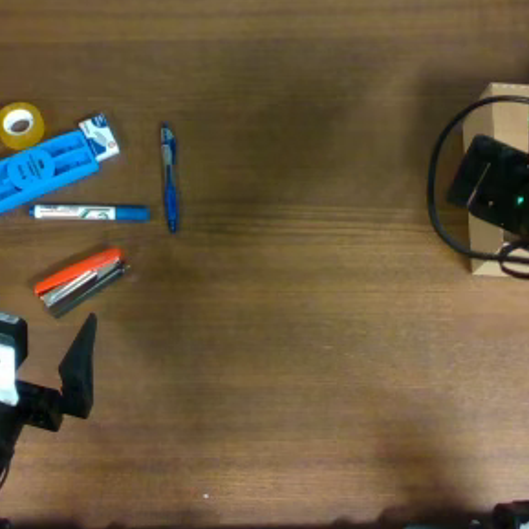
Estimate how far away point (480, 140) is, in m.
0.729
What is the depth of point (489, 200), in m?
0.718
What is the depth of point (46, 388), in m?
0.687
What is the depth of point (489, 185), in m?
0.716
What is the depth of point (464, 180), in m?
0.738
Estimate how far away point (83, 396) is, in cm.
71.0
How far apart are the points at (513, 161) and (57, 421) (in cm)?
44.8
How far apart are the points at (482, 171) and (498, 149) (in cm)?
2.3
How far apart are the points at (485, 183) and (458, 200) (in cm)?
3.8
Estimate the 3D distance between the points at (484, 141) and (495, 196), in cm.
5.0
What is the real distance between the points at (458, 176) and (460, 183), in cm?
1.0
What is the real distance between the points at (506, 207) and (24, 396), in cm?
43.5
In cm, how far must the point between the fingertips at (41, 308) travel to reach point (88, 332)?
5.7
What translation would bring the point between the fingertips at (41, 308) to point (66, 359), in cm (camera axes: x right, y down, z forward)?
3.6, 3.4, -6.9
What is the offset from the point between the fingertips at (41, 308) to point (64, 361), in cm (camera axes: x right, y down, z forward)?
3.5, 3.6, -7.1
